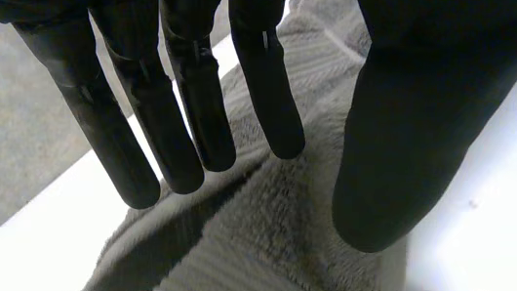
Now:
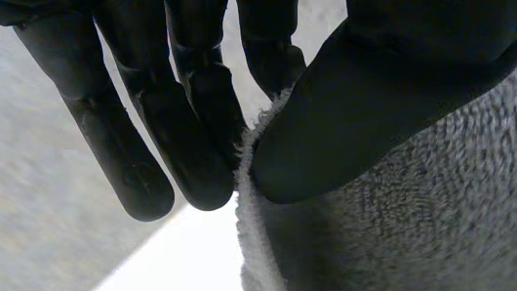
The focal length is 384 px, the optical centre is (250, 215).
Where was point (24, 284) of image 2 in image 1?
out of view
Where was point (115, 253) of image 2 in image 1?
[25, 185]
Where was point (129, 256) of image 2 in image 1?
[42, 189]
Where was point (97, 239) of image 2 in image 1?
[1, 169]
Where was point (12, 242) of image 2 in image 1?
out of view
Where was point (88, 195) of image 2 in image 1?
out of view
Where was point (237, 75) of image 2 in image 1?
out of view
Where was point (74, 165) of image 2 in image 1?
out of view
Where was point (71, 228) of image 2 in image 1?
out of view
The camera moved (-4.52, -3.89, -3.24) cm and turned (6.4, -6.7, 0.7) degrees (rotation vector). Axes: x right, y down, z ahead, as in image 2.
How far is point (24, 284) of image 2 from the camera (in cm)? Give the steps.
Same point in image 1: out of view, so can't triangulate
Estimated depth ≈ 60.3 cm
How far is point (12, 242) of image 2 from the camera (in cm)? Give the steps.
Same point in image 1: out of view, so can't triangulate
Estimated depth ≈ 58.8 cm
